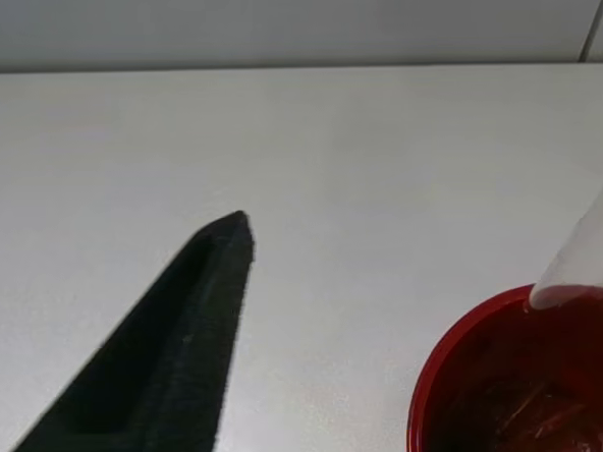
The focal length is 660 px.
Quick check: how far is point [208, 65] from point [408, 288]? Give it in metres. Digits only.
0.148
point [56, 341] further than 0.2 metres from cam
yes
How far away from the viewer does point [290, 158] sit? Give it in metres. Digits only.
0.301
From where this photo was taken, how far away is point [317, 172]? Give it in metres. Digits only.
0.296
camera to point [379, 256] distance pls
Give it in metres. Digits only.
0.276
I need to know which is nearer the camera, point [208, 65] or point [408, 288].
point [408, 288]
From where this photo was taken, how far away is point [327, 22]? Give it in metres. Digits only.
0.296
